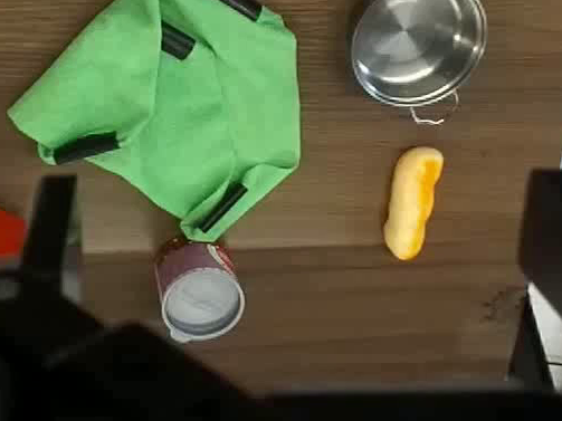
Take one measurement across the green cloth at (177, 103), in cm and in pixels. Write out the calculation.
Real size ~ 19.3 cm
Endpoints: (90, 23), (270, 189)
Size in pixels = sqrt((270 - 90)**2 + (189 - 23)**2) = 245 px
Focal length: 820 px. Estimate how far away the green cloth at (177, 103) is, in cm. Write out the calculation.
Distance = focal length * real size / size in pixels = 820 * 19.3 / 245 = 64.6 cm
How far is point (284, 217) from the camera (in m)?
0.676
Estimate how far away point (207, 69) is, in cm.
60.6
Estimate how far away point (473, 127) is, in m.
0.655
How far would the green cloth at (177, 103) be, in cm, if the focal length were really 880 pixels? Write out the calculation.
Distance = focal length * real size / size in pixels = 880 * 19.3 / 245 = 69.3 cm
